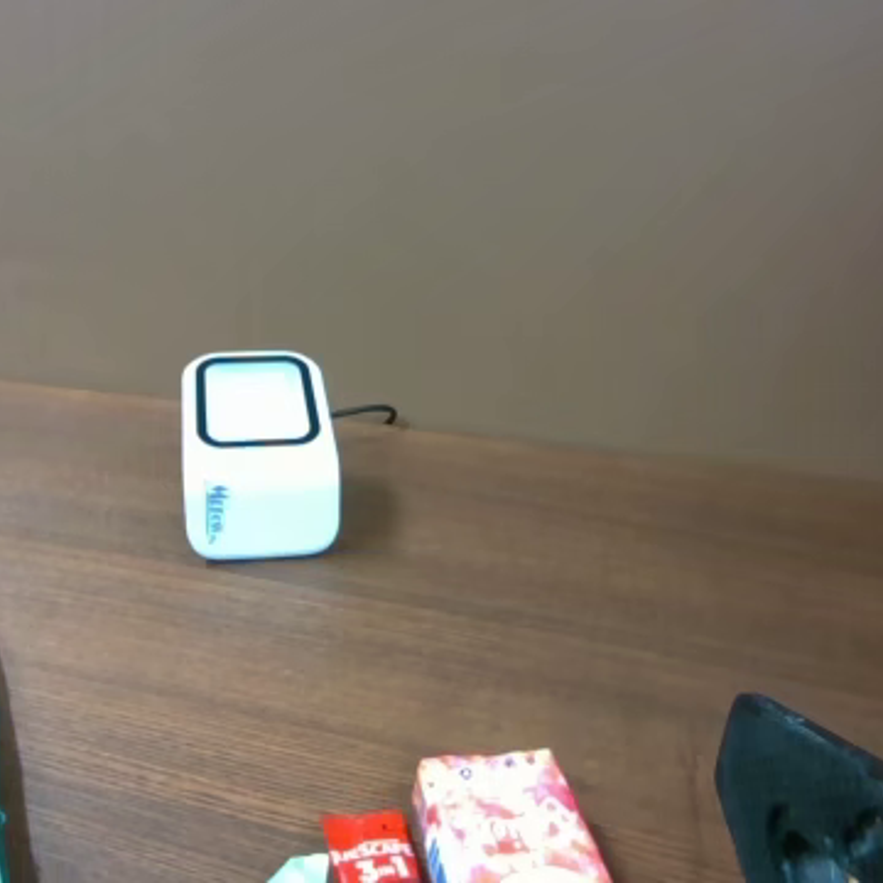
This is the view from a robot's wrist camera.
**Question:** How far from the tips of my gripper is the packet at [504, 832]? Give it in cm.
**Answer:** 21.0

